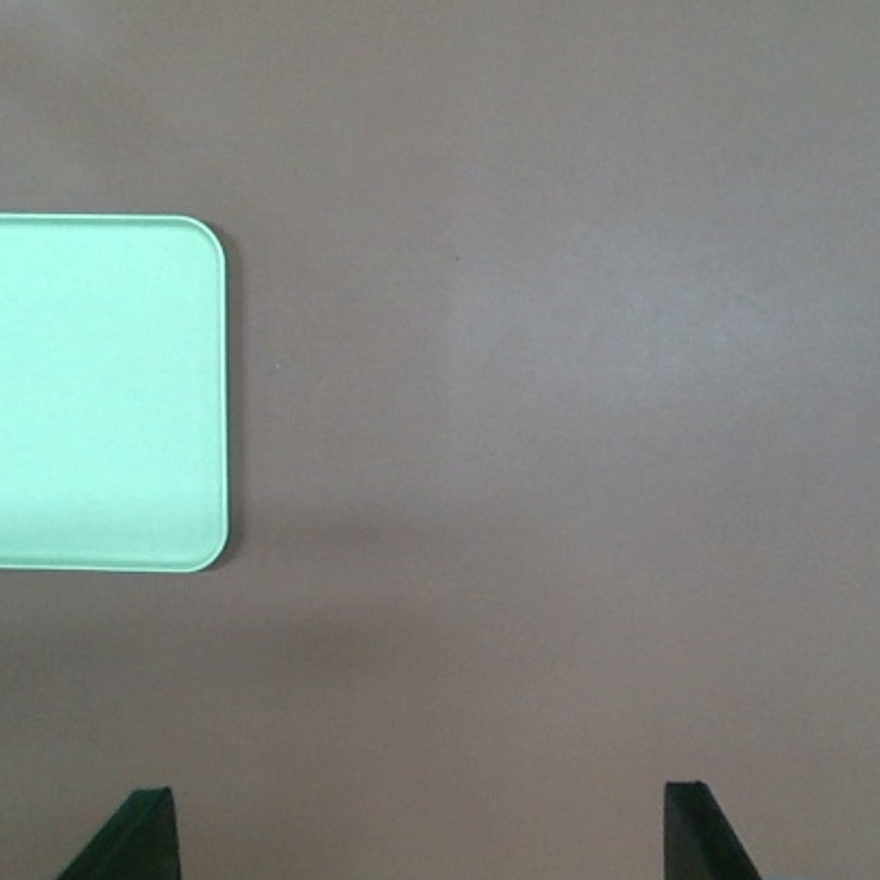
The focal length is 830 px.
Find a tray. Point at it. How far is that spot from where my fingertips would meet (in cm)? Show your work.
Where the fingertips would meet: pixel (421, 797), depth ≈ 16.4 cm
Tray: pixel (7, 401), depth ≈ 62.6 cm
Ahead = object depth - fingertip depth = 62.6 - 16.4 = 46.2 cm
Right of the fingertips ≈ -34.6 cm
Down from the fingertips ≈ -13.2 cm
Distance = sqrt(ahead^2 + right^2 + down^2) = sqrt(46.2^2 + (-34.6)^2 + (-13.2)^2) = 59.2 cm
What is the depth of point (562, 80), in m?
0.593
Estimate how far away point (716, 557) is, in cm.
62.5
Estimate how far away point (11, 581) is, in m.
0.642
